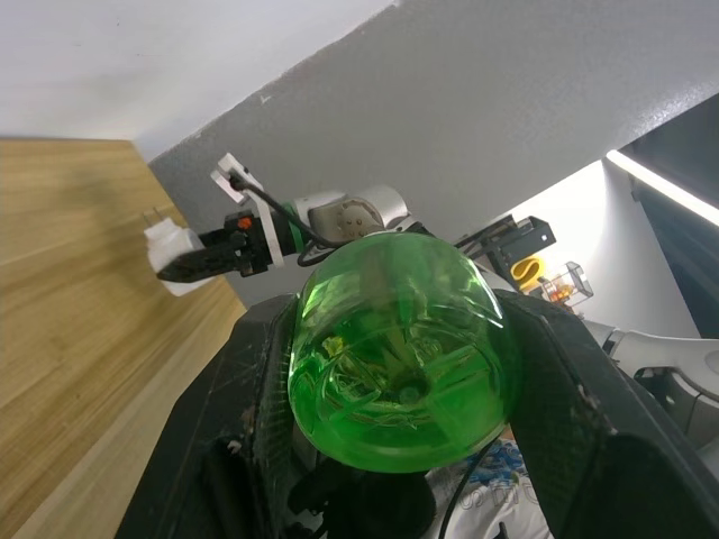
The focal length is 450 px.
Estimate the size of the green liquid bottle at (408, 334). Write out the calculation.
Real span ≈ 5.0 cm
Edges: (393, 472), (419, 235)
Span in the image = √((419 − 393)² + (472 − 235)²) = 238 px
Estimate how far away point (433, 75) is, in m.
0.72
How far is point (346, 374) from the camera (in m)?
0.08
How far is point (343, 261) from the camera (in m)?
0.10
